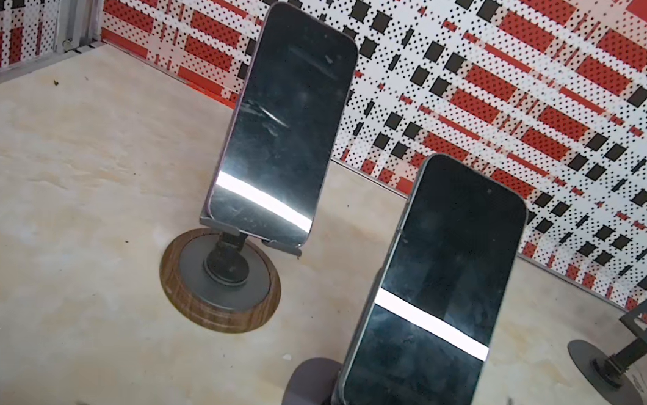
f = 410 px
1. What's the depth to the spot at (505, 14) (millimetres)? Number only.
521
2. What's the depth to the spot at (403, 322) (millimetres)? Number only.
228
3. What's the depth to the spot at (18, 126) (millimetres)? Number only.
337
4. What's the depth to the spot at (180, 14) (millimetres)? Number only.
547
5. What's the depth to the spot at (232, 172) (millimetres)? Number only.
262
